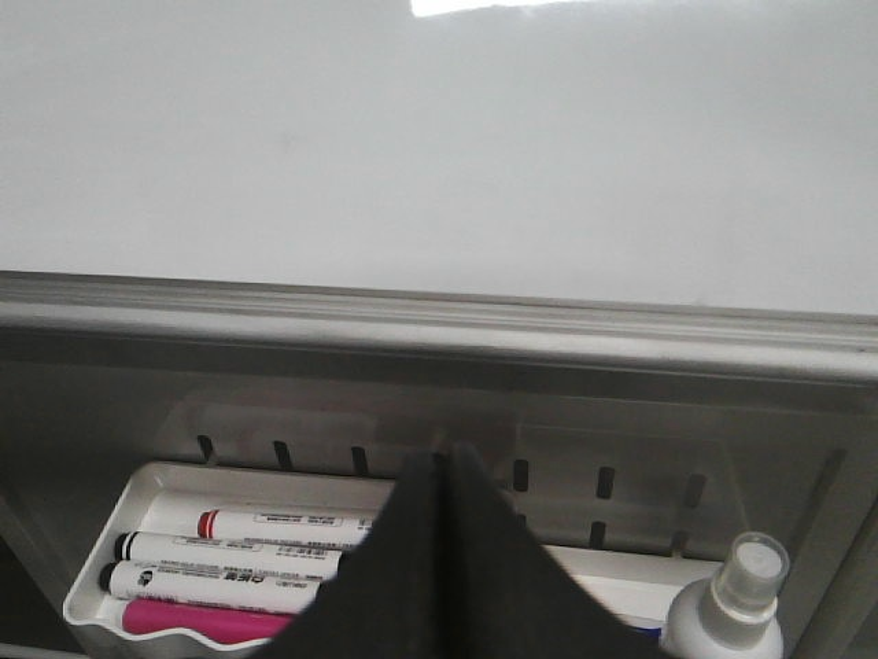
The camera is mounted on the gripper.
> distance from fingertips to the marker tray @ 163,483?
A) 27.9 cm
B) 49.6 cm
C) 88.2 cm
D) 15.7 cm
A) 27.9 cm
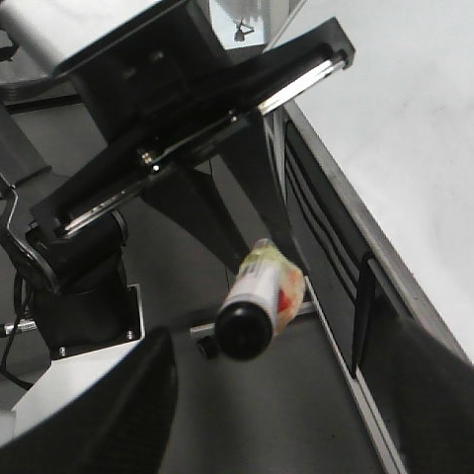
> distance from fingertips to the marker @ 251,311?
1.6 cm
